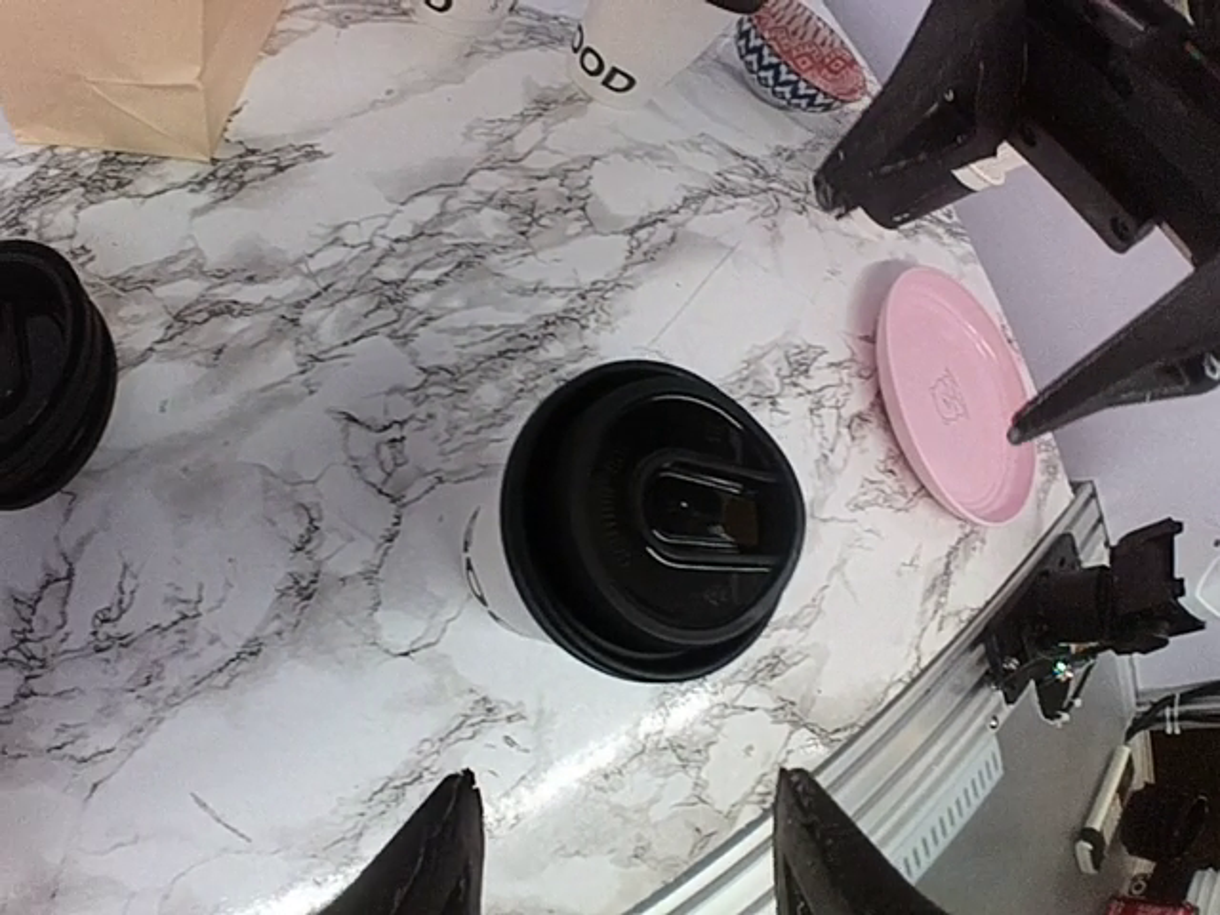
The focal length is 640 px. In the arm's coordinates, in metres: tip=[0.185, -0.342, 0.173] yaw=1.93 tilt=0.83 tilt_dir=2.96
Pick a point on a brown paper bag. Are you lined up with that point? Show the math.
Brown paper bag: pixel (155, 94)
Where the gripper would land if lowered straight down: (426, 704)
Error right in the image ≈ -0.149 m
Error up in the image ≈ 0.226 m
Image right, in the arm's axes = (cos(yaw), sin(yaw)) = (cos(1.93), sin(1.93)) = (-0.352, 0.936)
Image up, in the arm's axes = (-sin(yaw), cos(yaw)) = (-0.936, -0.352)
Move = error right × image right + error up × image up = -0.149 × (-0.352, 0.936) + 0.226 × (-0.936, -0.352) = (-0.159, -0.219) m
Goal = tip + move = (0.185, -0.342) + (-0.159, -0.219) = (0.026, -0.561) m
Distance to move = √((-0.159)² + (-0.219)²) = 0.271 m
Lined up (within 0.02 m)? 0.271 ≥ 0.02, so no
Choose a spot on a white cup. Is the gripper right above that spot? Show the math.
White cup: pixel (633, 46)
Where the gripper would land if lowered straight down: (426, 704)
Error right in the image ≈ 0.071 m
Error up in the image ≈ 0.332 m
Image right, in the arm's axes = (cos(yaw), sin(yaw)) = (cos(1.93), sin(1.93)) = (-0.352, 0.936)
Image up, in the arm's axes = (-sin(yaw), cos(yaw)) = (-0.936, -0.352)
Move = error right × image right + error up × image up = 0.071 × (-0.352, 0.936) + 0.332 × (-0.936, -0.352) = (-0.336, -0.050) m
Goal = tip + move = (0.185, -0.342) + (-0.336, -0.050) = (-0.151, -0.392) m
Distance to move = √((-0.336)² + (-0.050)²) = 0.340 m
Lined up (within 0.02 m)? 0.340 ≥ 0.02, so no
